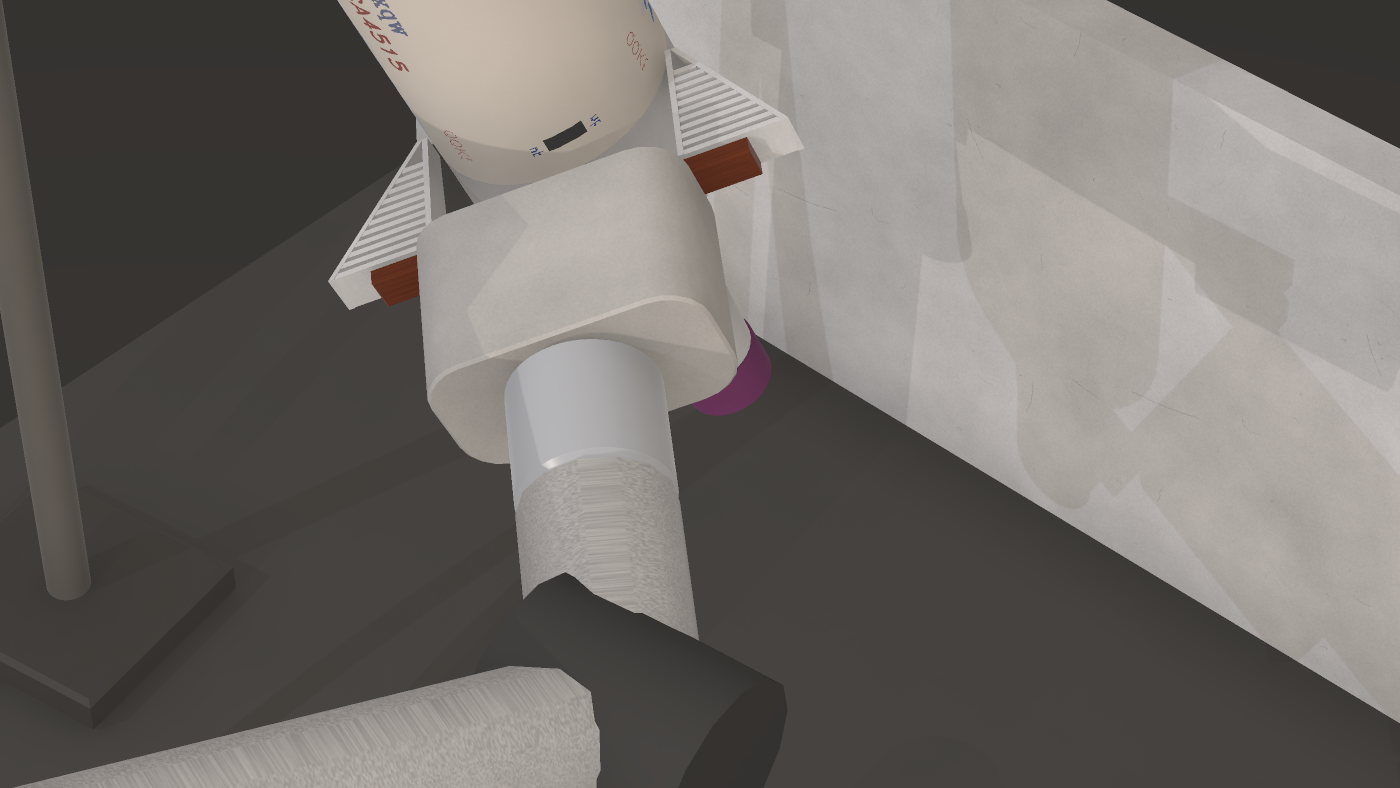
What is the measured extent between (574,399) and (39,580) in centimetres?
36.9

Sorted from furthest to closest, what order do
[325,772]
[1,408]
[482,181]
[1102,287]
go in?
[1,408] → [1102,287] → [482,181] → [325,772]

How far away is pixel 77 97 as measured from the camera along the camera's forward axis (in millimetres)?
2426

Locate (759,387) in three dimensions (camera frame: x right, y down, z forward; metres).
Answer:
(0.019, -0.002, 1.049)

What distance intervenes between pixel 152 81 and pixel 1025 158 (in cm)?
144.2

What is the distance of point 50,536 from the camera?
1.115 metres

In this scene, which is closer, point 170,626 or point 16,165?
point 16,165

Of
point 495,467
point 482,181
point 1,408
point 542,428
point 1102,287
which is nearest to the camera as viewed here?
point 542,428

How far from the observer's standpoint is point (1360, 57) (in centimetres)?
250.4

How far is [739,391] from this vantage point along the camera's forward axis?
1044mm

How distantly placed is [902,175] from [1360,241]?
0.641 ft

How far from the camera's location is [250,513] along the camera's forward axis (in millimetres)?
1191

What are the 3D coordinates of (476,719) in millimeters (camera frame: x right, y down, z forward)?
(-53, 77, 760)

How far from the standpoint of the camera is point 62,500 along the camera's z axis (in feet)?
3.622

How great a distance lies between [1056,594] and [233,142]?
4.383 feet

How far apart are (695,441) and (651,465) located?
1.275 ft

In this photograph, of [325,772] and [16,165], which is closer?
[325,772]

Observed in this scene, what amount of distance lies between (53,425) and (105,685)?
0.314ft

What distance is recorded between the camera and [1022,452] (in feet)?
3.921

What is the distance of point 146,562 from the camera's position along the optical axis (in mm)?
1151

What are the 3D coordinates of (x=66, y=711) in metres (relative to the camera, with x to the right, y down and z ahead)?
(-0.220, 0.110, 1.114)

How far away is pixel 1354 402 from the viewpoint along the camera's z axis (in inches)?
41.87
